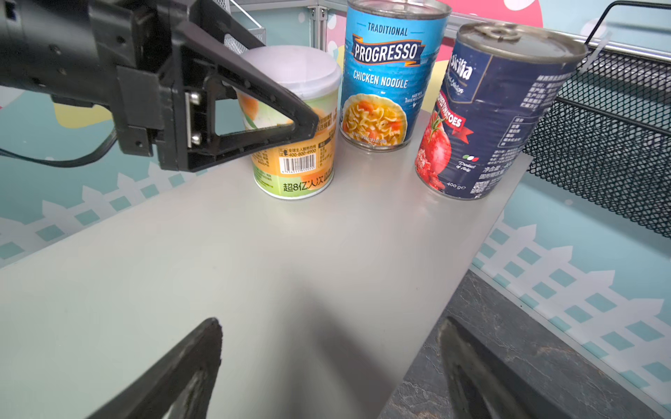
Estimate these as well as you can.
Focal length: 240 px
Q1. Depth of the spot at pixel 359,292 from the viewer? (in cm)
A1. approximately 14.8 cm

Q2. how far apart the Progresso can @ 389,72 and the spot at pixel 86,287
(in cm)
A2. approximately 25.0 cm

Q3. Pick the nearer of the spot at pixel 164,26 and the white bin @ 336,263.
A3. not in this picture

